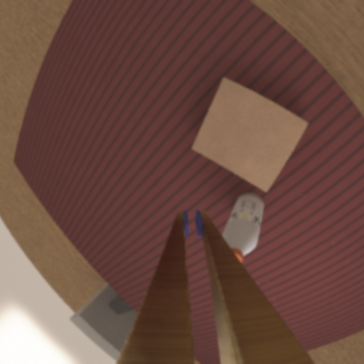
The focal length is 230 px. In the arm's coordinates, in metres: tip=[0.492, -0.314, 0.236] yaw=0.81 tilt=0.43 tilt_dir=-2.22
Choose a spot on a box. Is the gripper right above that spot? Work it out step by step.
Box: pixel (249, 133)
Spot straight below the gripper: (248, 137)
Gap right in the image ~ 0.001 m
Gap up in the image ~ 0.006 m
Image right, in the arm's axes = (cos(yaw), sin(yaw)) = (cos(0.81), sin(0.81)) = (0.689, 0.724)
Image up, in the arm's axes = (-sin(yaw), cos(yaw)) = (-0.724, 0.689)
Move = gap right * image right + gap up * image up = 0.001 * (0.689, 0.724) + 0.006 * (-0.724, 0.689) = (-0.004, 0.005) m
Goal = tip + move = (0.492, -0.314) + (-0.004, 0.005) = (0.488, -0.309) m
Length of the move = sqrt((-0.004)**2 + 0.005**2) = 0.006 m
Lined up (within 0.02 m)? 0.006 < 0.02, so yes
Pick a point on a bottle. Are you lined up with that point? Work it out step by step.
Bottle: pixel (244, 224)
Spot straight below the gripper: (248, 137)
Gap right in the image ~ 0.017 m
Gap up in the image ~ -0.132 m
Image right, in the arm's axes = (cos(yaw), sin(yaw)) = (cos(0.81), sin(0.81)) = (0.689, 0.724)
Image up, in the arm's axes = (-sin(yaw), cos(yaw)) = (-0.724, 0.689)
Move = gap right * image right + gap up * image up = 0.017 * (0.689, 0.724) + (-0.132) * (-0.724, 0.689) = (0.107, -0.079) m
Goal = tip + move = (0.492, -0.314) + (0.107, -0.079) = (0.599, -0.393) m
Length of the move = sqrt(0.107**2 + (-0.079)**2) = 0.133 m
Lined up (within 0.02 m)? 0.133 >= 0.02, so no
